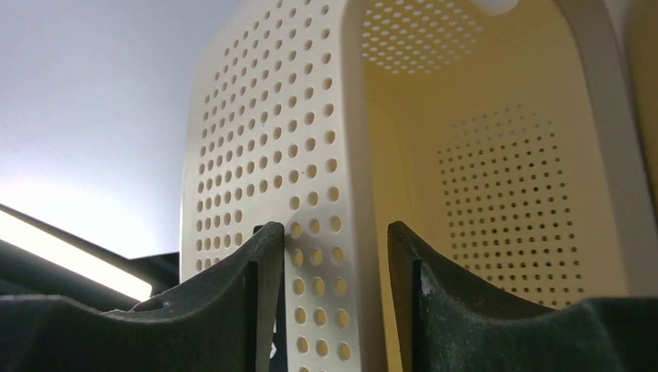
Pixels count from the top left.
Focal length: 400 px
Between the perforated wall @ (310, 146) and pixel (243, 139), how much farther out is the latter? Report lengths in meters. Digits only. 0.028
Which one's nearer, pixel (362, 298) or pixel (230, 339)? pixel (230, 339)
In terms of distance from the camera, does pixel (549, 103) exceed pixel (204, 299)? yes
